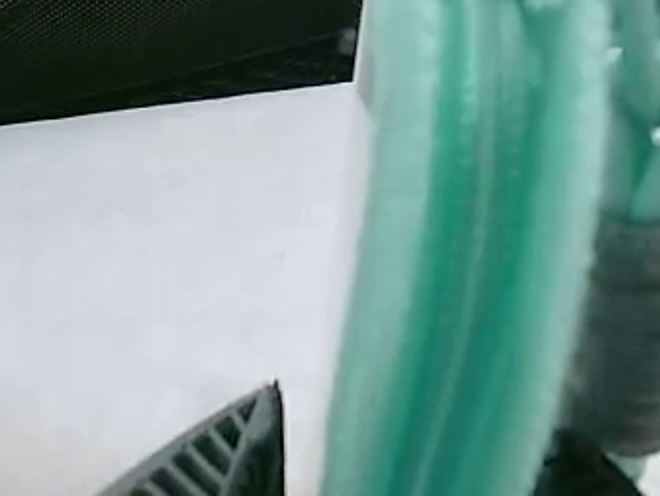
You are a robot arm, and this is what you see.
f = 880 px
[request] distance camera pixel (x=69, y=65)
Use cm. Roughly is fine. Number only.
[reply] 68
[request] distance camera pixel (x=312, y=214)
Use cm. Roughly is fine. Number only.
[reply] 41
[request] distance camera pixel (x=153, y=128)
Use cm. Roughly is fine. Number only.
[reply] 46
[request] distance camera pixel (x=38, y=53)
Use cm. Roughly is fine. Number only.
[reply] 66
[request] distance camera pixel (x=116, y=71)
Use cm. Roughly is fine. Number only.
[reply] 69
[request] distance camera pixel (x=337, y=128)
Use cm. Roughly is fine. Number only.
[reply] 47
